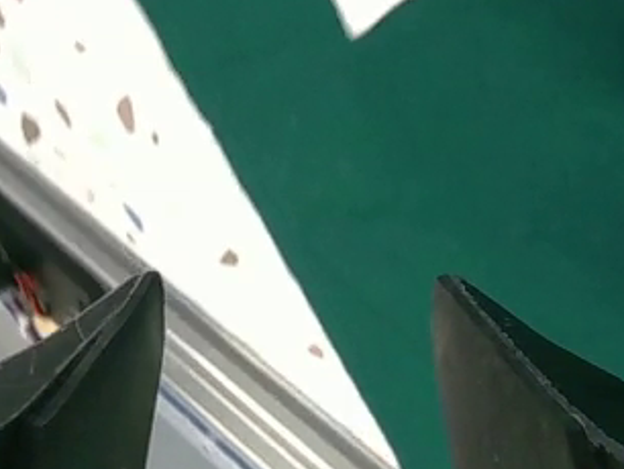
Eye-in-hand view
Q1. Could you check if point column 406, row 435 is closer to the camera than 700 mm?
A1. yes

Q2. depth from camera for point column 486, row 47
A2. 187 mm

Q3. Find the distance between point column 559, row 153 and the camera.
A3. 189 mm

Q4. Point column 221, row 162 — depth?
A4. 297 mm

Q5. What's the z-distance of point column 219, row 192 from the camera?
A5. 308 mm

